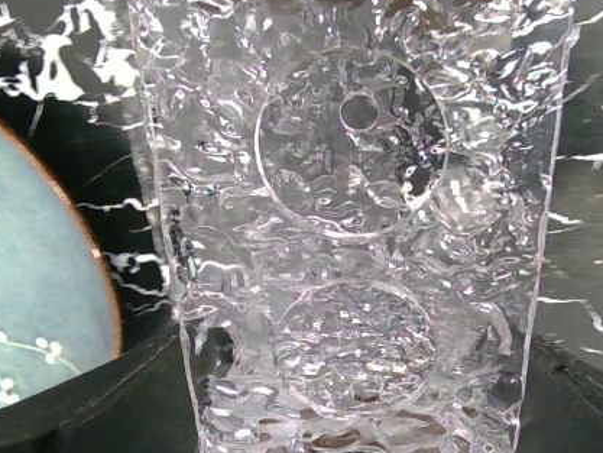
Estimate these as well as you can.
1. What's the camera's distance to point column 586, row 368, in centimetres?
Around 10.0 cm.
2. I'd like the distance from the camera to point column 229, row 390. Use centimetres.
The depth is 12.8 cm.
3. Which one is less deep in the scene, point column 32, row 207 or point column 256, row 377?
Pretty sure it's point column 256, row 377.
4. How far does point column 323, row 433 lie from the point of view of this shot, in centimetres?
I'd estimate 12.9 cm.
